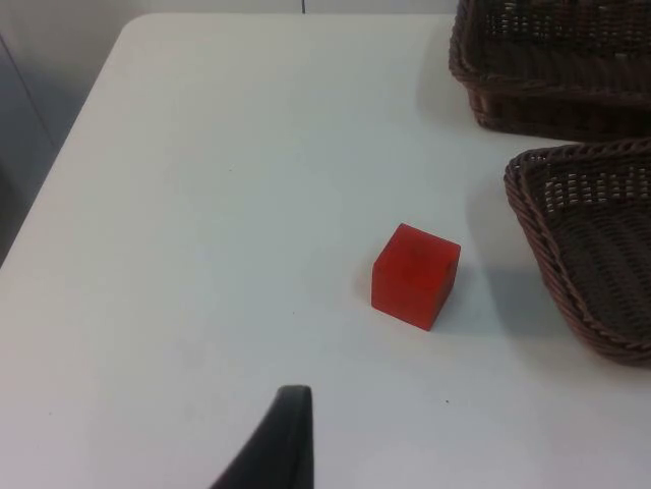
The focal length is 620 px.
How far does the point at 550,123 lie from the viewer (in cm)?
57.8

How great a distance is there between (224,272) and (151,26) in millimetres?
393

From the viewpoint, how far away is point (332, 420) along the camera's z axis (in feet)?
1.370

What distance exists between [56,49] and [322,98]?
1.283 ft

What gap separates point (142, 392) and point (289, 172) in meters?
0.240

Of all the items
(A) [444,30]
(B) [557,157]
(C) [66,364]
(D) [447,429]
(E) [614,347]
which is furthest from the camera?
(A) [444,30]

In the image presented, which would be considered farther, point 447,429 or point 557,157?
point 557,157

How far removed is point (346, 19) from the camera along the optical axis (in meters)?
0.745

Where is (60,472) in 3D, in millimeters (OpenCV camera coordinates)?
(-170, 137, 400)

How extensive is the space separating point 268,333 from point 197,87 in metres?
0.325

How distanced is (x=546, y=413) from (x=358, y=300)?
0.154 meters

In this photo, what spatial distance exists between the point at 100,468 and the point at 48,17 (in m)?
0.600

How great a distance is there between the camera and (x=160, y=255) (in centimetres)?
51.4

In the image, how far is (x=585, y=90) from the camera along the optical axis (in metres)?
0.529

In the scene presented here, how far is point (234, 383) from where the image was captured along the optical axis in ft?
1.433

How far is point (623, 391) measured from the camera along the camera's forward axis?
426 mm

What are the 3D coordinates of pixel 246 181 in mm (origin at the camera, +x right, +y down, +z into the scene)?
(-75, -68, 569)

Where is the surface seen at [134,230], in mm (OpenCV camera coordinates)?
(-165, -21, 533)

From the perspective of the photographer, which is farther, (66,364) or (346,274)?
(346,274)

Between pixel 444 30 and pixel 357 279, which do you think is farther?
pixel 444 30

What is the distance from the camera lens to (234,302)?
1.582 ft

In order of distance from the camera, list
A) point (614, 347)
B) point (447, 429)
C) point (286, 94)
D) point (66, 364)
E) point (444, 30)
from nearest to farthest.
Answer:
point (614, 347), point (447, 429), point (66, 364), point (286, 94), point (444, 30)

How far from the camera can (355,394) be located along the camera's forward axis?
0.429 meters
